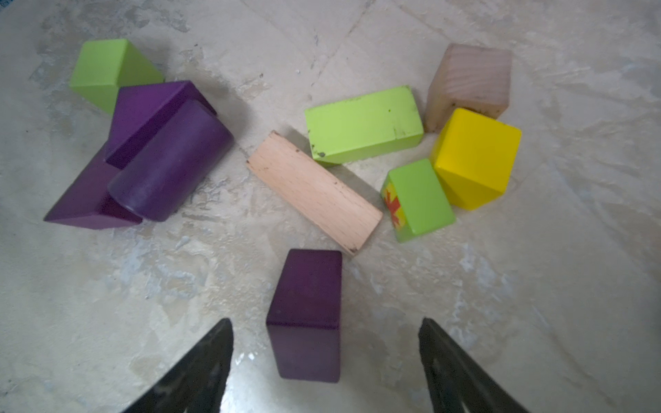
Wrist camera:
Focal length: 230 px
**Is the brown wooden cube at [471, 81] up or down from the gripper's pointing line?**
up

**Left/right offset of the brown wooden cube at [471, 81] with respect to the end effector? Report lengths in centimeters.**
6.7 to the right

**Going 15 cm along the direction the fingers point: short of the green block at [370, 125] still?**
No

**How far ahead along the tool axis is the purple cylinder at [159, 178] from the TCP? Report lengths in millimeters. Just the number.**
46

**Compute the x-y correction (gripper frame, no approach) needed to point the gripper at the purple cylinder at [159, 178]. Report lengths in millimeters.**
84 to the left, 47 up

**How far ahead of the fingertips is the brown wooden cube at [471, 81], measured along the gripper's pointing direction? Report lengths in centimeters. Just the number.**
6.0

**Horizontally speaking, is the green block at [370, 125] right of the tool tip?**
Yes

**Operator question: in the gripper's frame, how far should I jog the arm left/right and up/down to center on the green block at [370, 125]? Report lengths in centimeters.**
2.2 to the right, 6.8 up

